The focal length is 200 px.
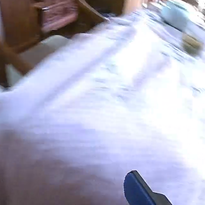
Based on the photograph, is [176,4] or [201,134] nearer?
[201,134]

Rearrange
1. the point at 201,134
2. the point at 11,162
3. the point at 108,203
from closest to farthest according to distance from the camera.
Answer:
the point at 108,203, the point at 11,162, the point at 201,134

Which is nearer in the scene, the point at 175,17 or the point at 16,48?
the point at 175,17

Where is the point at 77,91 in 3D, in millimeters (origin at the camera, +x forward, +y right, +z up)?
(219, -28, 12)

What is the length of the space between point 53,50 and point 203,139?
2.322 ft

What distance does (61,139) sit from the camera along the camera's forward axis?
0.551 ft

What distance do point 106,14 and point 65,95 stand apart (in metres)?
2.35

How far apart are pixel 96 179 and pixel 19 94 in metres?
0.12

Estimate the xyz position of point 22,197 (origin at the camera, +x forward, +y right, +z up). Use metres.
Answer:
(0.176, -0.079, -0.100)

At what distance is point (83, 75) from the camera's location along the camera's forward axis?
24.2cm

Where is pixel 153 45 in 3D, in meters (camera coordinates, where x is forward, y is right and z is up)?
(0.413, 0.117, 0.124)

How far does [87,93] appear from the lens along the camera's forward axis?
0.22 meters

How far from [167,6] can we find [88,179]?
2.077 feet

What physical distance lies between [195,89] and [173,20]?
340 millimetres

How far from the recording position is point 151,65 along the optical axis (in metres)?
0.34

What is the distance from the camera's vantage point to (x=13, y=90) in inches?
8.04

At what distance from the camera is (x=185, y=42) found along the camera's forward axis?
0.45m

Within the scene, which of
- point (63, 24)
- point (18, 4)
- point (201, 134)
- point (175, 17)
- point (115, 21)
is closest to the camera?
point (201, 134)

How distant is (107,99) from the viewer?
224mm

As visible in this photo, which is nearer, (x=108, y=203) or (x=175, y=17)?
(x=108, y=203)

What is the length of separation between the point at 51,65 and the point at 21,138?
12.2 cm

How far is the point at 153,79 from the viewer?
12.18 inches

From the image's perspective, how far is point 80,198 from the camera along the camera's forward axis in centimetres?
15.1
